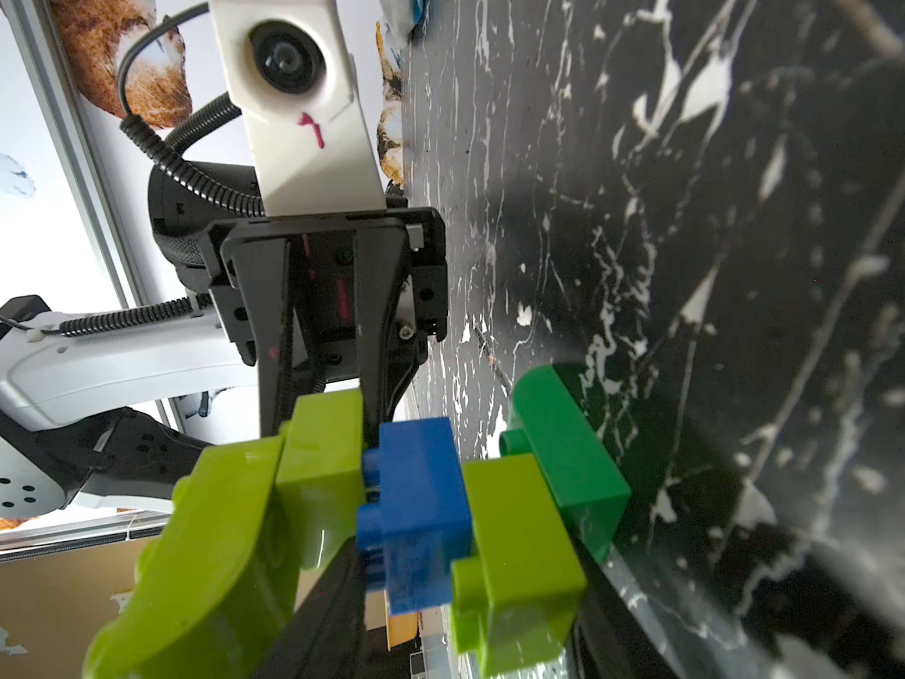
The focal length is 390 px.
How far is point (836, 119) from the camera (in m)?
0.04
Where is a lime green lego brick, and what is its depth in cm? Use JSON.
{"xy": [519, 585], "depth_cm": 6.4}
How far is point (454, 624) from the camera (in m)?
0.07
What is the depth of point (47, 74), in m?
0.49
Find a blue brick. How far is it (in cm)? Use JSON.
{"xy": [415, 527], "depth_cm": 7.0}
